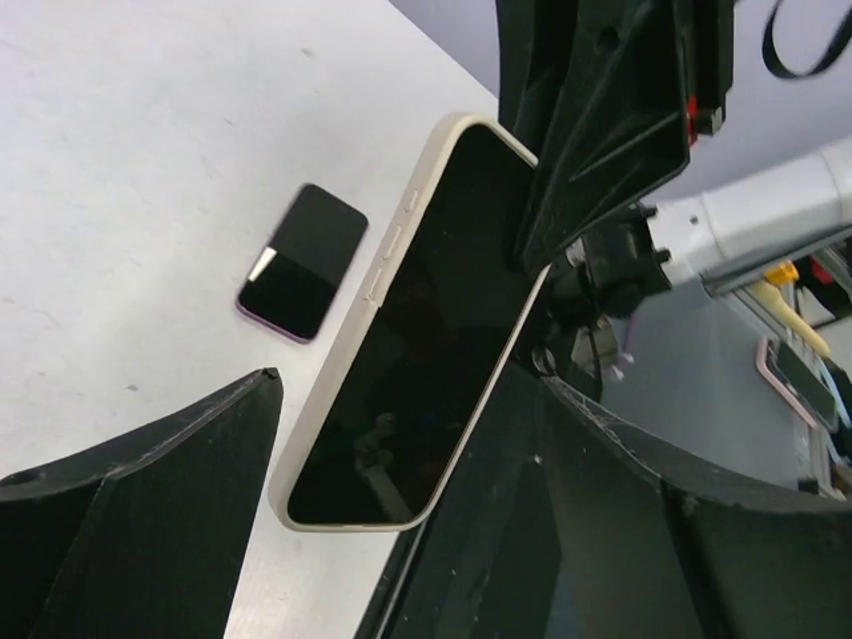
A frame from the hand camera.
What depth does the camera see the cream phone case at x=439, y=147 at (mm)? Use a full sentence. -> The distance from the camera to the cream phone case at x=439, y=147 is 158 mm.
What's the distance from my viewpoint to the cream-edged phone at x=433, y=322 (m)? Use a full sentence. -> The cream-edged phone at x=433, y=322 appears at a camera distance of 0.179 m.
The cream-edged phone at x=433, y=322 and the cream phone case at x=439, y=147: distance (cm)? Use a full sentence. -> From the cream-edged phone at x=433, y=322 to the cream phone case at x=439, y=147 it is 5.7 cm.
